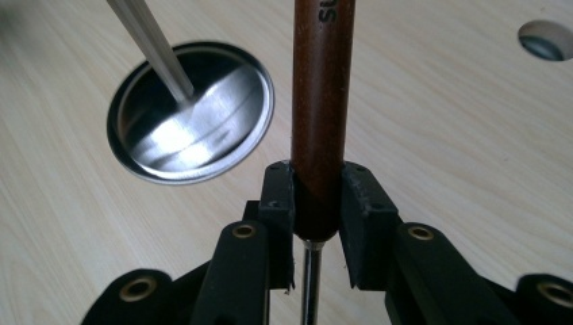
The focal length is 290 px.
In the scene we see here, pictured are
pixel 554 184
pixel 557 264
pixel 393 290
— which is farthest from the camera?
pixel 554 184

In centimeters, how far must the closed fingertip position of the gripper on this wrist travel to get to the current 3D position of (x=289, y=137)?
13.1

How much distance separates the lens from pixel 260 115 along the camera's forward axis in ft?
0.810

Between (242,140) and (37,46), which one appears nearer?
(242,140)

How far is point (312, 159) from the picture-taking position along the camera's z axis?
3.49 inches

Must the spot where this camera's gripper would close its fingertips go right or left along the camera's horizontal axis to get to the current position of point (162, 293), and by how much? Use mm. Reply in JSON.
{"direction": "left", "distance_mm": 32}

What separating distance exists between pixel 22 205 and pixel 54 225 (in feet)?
0.120

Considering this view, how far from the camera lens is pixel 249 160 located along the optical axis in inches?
9.22

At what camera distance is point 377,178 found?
0.724 feet

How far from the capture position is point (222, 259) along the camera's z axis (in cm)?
6.0

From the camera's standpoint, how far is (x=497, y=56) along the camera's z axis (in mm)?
259

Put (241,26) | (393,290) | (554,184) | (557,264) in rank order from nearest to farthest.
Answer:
(393,290) < (557,264) < (554,184) < (241,26)

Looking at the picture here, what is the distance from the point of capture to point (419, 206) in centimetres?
21.0

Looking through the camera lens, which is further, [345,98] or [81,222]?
[81,222]

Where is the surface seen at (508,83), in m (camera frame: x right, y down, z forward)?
(0.189, -0.067, 0.247)

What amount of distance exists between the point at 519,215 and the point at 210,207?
0.220m

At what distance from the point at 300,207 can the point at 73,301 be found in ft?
0.661

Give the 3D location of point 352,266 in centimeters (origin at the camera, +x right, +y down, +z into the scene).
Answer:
(1.8, 2.8, 8.0)

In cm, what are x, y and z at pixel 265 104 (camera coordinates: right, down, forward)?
(-1.7, -4.9, 25.0)

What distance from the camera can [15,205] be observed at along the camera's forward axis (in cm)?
23.3

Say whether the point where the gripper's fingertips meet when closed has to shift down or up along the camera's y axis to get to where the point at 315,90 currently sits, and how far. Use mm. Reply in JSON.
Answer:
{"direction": "up", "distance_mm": 27}

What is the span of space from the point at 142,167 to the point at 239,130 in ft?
0.274

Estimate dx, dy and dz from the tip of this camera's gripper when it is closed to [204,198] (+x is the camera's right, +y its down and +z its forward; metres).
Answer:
(-0.071, 0.021, 0.112)

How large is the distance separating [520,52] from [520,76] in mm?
28

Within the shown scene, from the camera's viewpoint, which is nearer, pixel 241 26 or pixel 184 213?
pixel 184 213

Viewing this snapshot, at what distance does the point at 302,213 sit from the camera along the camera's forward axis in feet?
0.311

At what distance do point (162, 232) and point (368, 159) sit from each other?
16.4 cm
